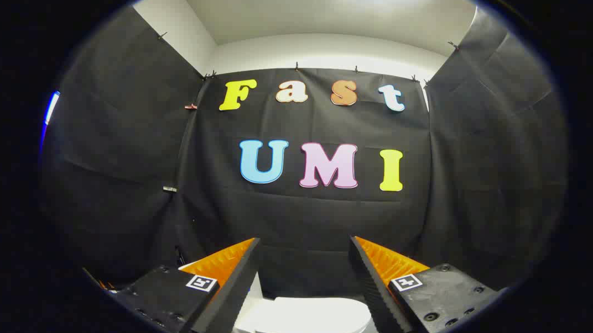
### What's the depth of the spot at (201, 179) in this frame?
112.9 cm

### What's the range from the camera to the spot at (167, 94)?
103.3 cm

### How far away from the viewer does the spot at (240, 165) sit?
113.8 cm

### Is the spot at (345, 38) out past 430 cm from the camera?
No

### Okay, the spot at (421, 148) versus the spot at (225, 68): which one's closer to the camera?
The spot at (421, 148)

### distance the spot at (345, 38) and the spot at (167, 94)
222.6 cm

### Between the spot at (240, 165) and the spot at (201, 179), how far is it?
32.0 cm

